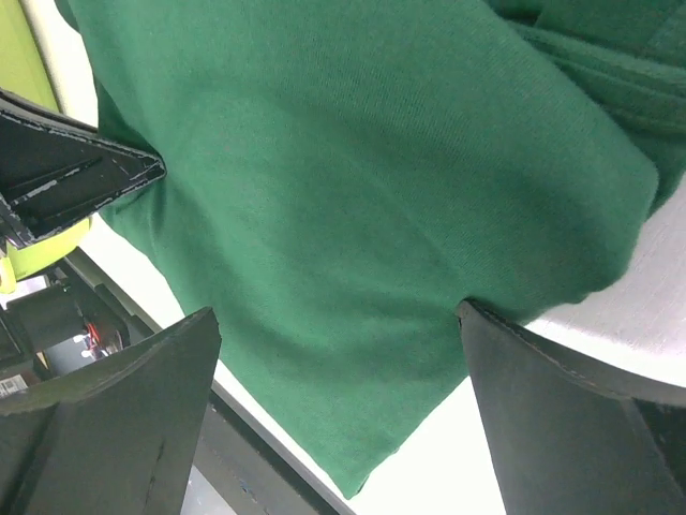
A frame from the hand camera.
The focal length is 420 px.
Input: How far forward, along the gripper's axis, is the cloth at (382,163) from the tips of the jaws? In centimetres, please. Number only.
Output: 3.0
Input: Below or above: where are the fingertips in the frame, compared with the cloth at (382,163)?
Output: below
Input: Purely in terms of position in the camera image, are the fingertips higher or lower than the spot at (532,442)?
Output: higher
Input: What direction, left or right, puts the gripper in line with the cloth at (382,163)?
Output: right
